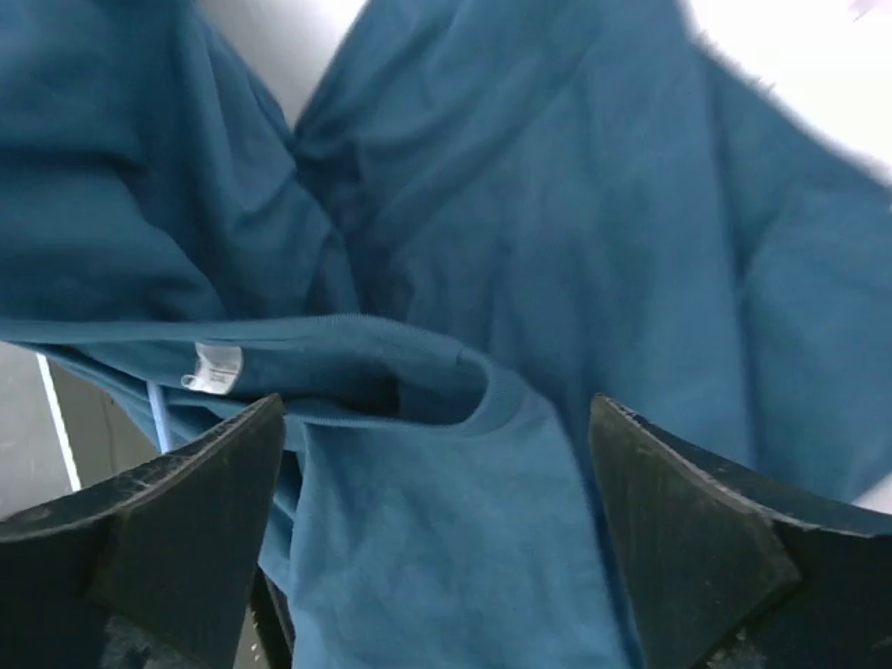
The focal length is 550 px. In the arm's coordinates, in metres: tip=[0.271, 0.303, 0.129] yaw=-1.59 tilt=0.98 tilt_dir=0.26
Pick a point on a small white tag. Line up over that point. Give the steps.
Small white tag: pixel (209, 365)
Going straight down, the gripper lands at: (527, 393)
Offset right in the image ≈ -0.076 m
Offset up in the image ≈ 0.013 m
Image right, in the arm's axes = (cos(yaw), sin(yaw)) = (cos(-1.59), sin(-1.59)) = (-0.019, -1.000)
Image up, in the arm's axes = (-sin(yaw), cos(yaw)) = (1.000, -0.019)
Move = offset right * image right + offset up * image up = -0.076 * (-0.019, -1.000) + 0.013 * (1.000, -0.019) = (0.014, 0.076) m
Target = tip + move = (0.271, 0.303) + (0.014, 0.076) = (0.285, 0.379) m
Distance to move = sqrt(0.014^2 + 0.076^2) = 0.077 m
Lined up before the move (within 0.02 m)? 0.077 >= 0.02, so no
